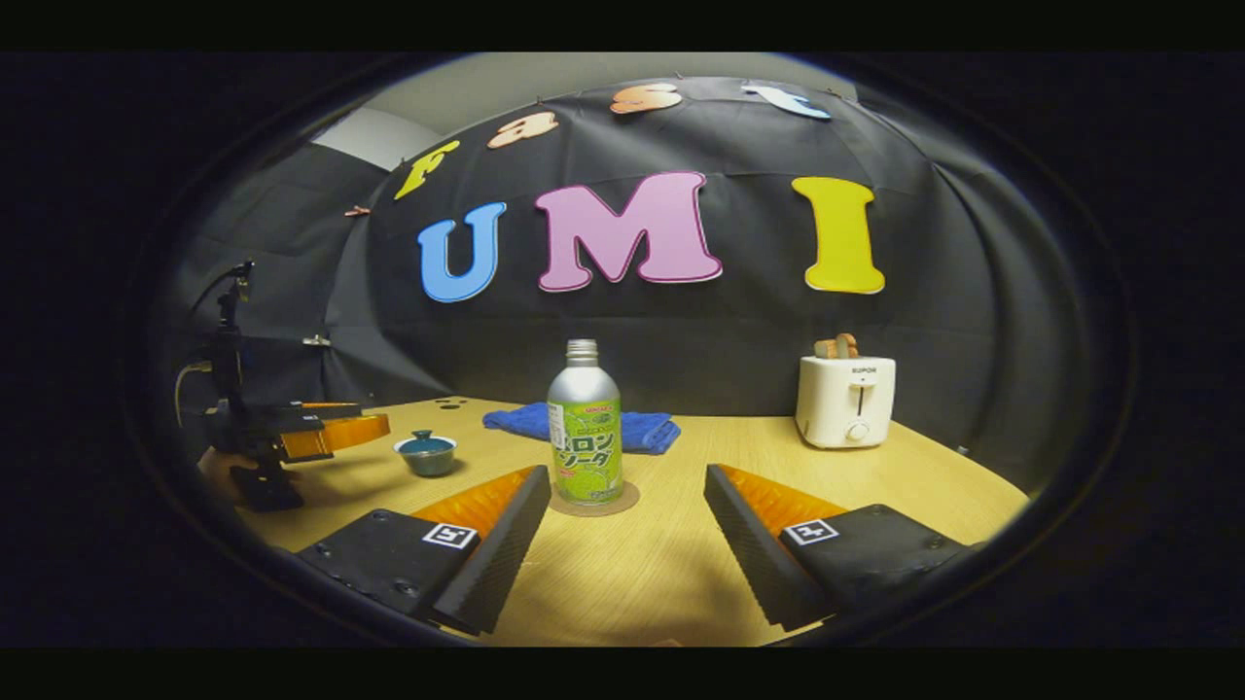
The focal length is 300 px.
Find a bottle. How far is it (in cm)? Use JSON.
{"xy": [586, 429], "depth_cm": 23.0}
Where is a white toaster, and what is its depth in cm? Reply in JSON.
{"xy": [844, 402], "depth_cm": 29.6}
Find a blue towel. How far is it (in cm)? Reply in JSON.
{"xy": [650, 431], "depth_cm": 38.7}
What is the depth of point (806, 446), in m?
0.339
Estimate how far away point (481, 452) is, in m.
0.366
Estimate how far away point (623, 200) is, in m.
0.453
